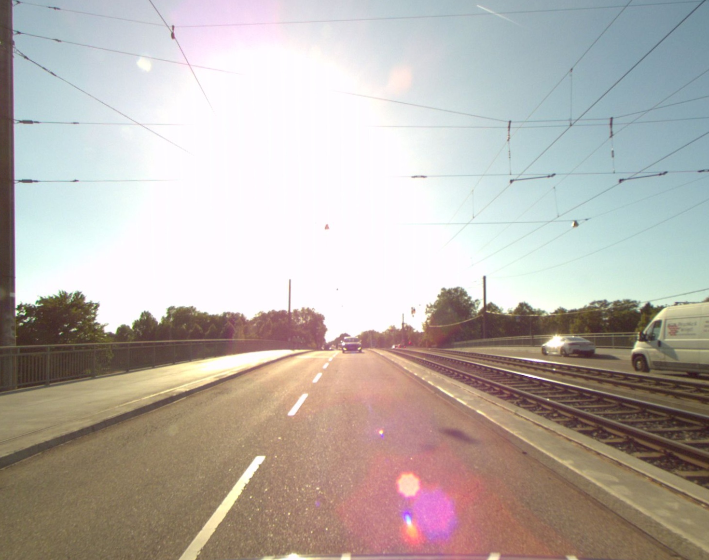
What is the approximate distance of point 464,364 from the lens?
19151 millimetres

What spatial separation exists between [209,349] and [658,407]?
24932 millimetres

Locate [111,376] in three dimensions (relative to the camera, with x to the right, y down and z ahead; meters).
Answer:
(-9.36, 3.73, 16.33)

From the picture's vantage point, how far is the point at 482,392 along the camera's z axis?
34.9 feet

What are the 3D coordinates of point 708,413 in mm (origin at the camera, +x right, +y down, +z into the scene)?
(5784, 2212, 7101)

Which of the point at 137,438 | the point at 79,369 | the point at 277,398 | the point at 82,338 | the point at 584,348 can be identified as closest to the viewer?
the point at 137,438

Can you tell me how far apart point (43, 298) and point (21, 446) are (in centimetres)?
4989

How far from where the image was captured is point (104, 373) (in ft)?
51.8

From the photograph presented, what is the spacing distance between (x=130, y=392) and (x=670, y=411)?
12.5m

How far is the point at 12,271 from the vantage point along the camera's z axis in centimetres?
1212

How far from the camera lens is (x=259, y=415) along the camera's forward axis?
909 cm

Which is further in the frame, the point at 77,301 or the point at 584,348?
the point at 77,301

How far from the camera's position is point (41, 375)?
12464mm

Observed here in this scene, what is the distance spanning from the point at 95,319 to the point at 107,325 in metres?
1.68

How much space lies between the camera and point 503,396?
32.2 feet

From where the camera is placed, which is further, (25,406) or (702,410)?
(25,406)

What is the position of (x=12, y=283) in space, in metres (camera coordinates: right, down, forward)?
(-9.43, 0.14, 11.97)

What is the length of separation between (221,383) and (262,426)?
7.34 metres

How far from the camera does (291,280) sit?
70.5 meters

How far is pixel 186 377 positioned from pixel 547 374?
12793mm

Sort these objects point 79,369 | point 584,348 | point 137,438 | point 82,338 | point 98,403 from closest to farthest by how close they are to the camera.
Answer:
point 137,438 < point 98,403 < point 79,369 < point 584,348 < point 82,338

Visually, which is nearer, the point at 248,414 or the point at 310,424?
the point at 310,424

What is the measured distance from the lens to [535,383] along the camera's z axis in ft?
38.8
